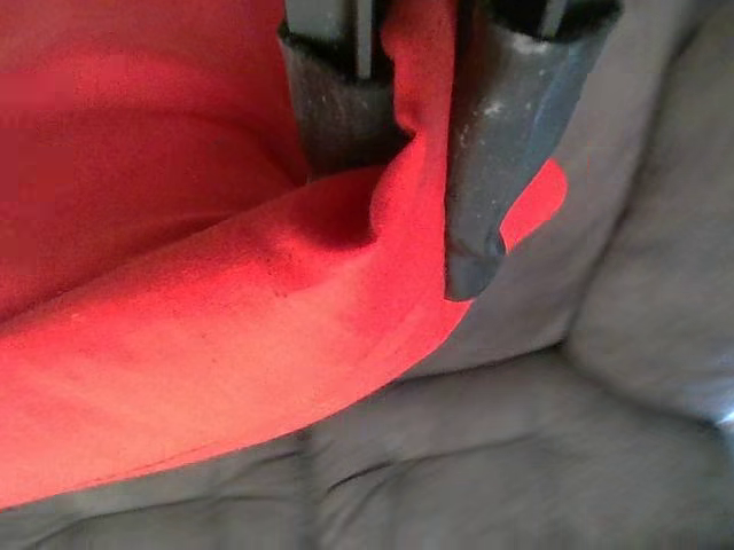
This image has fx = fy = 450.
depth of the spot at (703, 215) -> 17.2 in
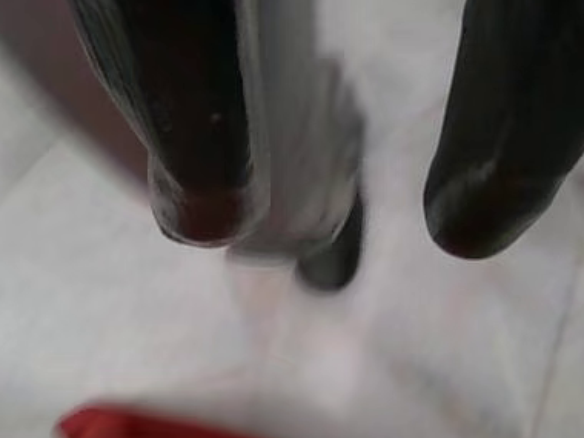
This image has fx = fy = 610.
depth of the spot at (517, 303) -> 22.6 in
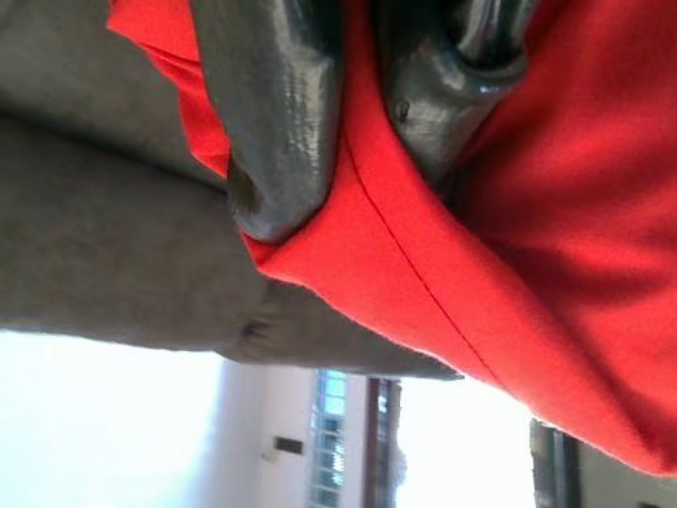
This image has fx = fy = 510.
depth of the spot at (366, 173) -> 2.5 in
